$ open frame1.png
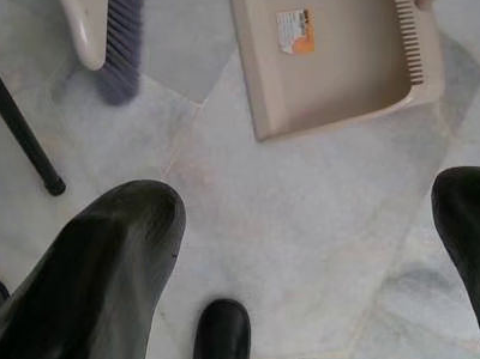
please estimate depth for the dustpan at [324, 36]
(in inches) 26.2
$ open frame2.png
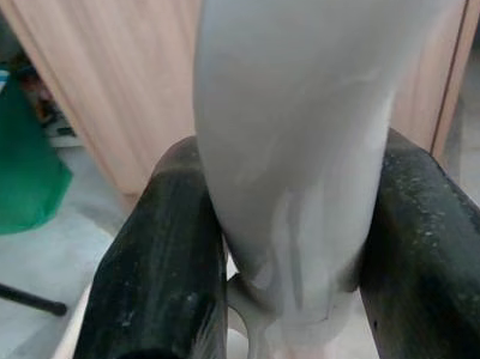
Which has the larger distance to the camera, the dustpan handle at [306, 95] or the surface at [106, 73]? surface at [106, 73]
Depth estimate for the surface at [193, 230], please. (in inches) 2.5
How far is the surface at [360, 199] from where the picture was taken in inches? 2.5
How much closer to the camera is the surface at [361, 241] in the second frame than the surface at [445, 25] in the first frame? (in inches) 23.8
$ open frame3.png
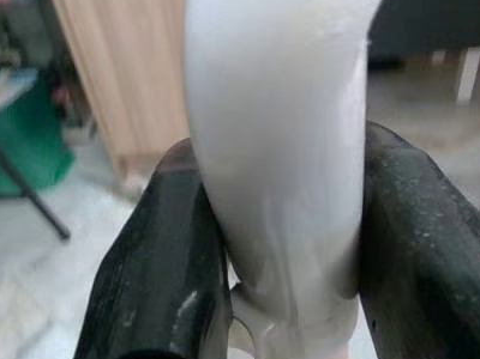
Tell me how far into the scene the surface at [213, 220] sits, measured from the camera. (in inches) 2.7
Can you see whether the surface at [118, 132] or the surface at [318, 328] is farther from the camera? surface at [118, 132]
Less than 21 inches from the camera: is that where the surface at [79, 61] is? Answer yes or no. No.
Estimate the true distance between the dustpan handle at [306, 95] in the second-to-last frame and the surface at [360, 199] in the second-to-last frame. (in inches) 0.7
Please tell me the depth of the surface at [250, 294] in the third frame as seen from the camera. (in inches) 3.1
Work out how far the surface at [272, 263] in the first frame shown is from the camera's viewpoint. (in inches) 25.8
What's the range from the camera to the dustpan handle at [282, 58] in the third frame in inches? 2.4
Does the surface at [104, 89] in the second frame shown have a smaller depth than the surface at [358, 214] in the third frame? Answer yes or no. No.
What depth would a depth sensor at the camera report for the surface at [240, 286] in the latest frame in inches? 3.2
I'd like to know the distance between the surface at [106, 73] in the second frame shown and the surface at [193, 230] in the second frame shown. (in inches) 26.5
